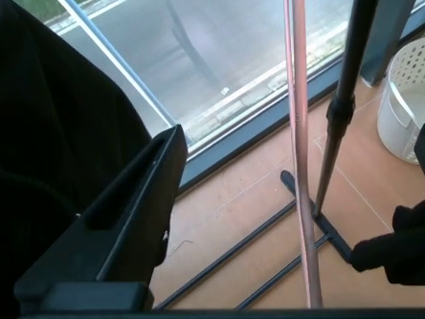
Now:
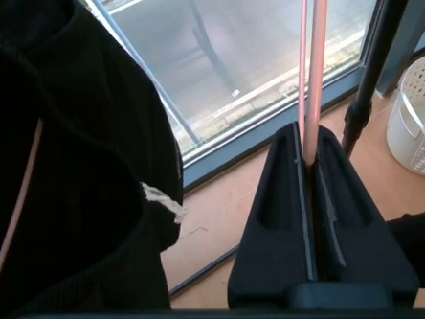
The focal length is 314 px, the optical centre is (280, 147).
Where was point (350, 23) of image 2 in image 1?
[336, 13]
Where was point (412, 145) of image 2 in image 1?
[403, 135]
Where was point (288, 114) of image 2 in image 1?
[278, 108]
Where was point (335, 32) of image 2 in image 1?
[321, 23]
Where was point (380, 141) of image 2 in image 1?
[371, 132]
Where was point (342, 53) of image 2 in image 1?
[329, 44]
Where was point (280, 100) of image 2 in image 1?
[269, 94]
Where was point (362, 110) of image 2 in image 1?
[344, 106]
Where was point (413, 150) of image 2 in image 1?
[405, 140]
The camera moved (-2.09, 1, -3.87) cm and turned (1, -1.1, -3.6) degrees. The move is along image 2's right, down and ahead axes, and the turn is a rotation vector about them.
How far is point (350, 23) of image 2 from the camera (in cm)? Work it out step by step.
Same point in image 1: (336, 13)
Lens distortion: small
Without the rotation = (336, 13) rotated by (-1, 1.1, 3.6) degrees = (350, 23)
Parallax in x = 350 − 350 = 0 px, too small to triangulate
Estimated depth ≈ 119.6 cm
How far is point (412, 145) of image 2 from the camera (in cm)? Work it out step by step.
Same point in image 1: (403, 135)
Lens distortion: small
Without the rotation = (403, 135) rotated by (-1, 1.1, 3.6) degrees = (410, 148)
Parallax in y = 148 − 145 = 3 px, too small to triangulate
Estimated depth ≈ 105.3 cm
